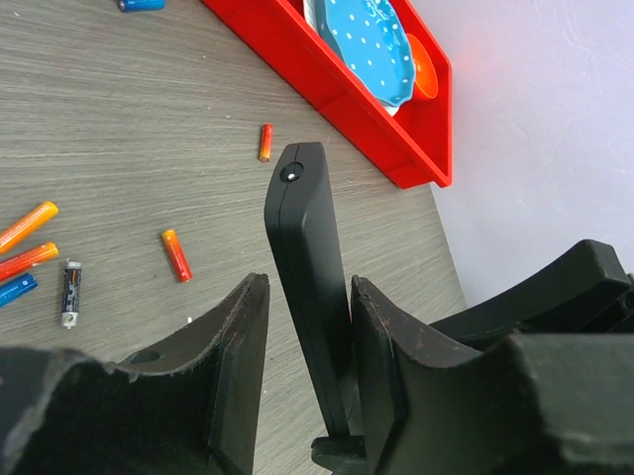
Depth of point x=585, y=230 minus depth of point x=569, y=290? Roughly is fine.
47 centimetres.

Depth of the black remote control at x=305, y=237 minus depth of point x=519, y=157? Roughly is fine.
-56 centimetres.

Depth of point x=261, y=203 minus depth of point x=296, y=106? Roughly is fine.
-8 centimetres.

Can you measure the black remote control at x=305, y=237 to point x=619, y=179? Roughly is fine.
66 centimetres.

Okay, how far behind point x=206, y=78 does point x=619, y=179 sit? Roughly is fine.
19 centimetres.

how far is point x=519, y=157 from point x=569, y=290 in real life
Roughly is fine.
59 centimetres.

